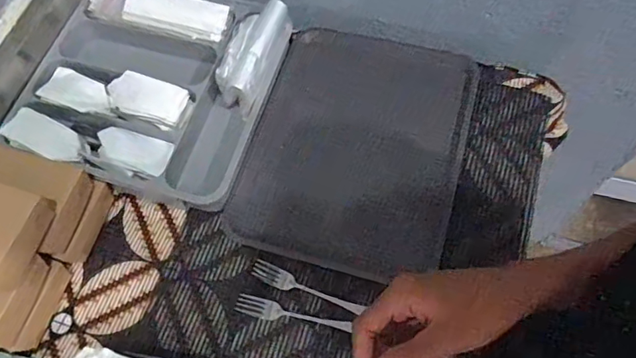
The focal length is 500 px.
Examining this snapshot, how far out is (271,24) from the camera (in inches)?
27.64

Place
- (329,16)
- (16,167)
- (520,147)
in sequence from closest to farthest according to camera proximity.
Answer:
(16,167) < (520,147) < (329,16)

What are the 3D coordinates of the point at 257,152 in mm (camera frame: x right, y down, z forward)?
(-83, -36, 690)

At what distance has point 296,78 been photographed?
71.3 centimetres

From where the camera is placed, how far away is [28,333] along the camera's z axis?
1.963 ft

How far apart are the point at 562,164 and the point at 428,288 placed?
2.526 ft

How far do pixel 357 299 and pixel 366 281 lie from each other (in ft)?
0.076

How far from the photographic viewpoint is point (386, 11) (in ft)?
2.642

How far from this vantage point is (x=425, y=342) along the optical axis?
35.7cm

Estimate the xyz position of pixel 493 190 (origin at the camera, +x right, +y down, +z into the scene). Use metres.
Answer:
(0.234, 0.016, 0.670)

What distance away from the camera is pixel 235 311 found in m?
0.617

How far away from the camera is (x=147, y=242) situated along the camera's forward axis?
67.1 cm

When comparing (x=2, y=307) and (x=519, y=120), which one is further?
(x=519, y=120)

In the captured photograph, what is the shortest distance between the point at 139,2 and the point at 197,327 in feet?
1.556

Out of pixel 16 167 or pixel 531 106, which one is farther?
pixel 531 106

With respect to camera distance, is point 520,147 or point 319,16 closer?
point 520,147

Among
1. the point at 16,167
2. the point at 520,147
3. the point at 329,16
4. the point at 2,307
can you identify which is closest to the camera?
the point at 2,307

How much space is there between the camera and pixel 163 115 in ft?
2.331

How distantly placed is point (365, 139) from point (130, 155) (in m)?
0.321

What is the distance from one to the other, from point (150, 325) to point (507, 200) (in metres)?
0.483

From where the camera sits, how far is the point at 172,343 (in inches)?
23.89

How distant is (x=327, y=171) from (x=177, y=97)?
23.6cm

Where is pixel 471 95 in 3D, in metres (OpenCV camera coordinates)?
(0.220, -0.119, 0.718)
